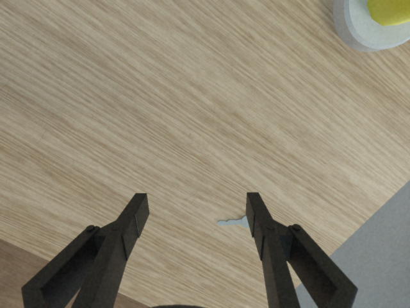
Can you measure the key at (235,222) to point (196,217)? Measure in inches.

2.1 inches

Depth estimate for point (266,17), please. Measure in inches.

8.4 inches

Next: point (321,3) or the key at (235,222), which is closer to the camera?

Point (321,3)

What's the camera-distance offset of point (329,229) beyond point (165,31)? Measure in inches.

3.0 inches

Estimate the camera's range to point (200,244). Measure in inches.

11.8 inches

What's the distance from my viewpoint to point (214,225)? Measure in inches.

11.4 inches

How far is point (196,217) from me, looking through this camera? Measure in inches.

11.2 inches

